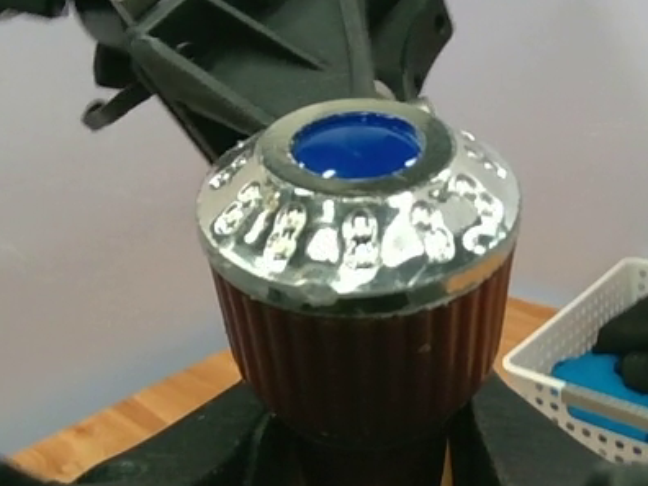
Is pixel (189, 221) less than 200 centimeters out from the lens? Yes
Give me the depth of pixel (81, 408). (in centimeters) It's 78.3 centimeters away.
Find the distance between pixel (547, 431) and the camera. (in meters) It's roughly 0.087 meters from the lens.
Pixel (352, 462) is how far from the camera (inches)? 3.8 inches, roughly.
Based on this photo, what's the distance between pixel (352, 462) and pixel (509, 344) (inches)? I'd say 28.9 inches.
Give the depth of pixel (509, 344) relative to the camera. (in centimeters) About 79.3 centimeters.
